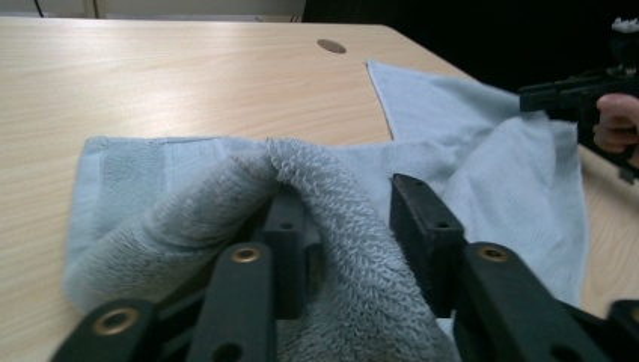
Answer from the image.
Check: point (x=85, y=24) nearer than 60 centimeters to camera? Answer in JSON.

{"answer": true}

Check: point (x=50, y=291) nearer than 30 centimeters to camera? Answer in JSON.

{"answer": true}

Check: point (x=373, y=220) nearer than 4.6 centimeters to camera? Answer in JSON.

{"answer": false}

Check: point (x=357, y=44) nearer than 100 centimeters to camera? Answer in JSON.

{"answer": true}

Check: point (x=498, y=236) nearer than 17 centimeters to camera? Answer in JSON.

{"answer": false}

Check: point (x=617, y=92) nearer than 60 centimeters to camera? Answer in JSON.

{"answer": true}

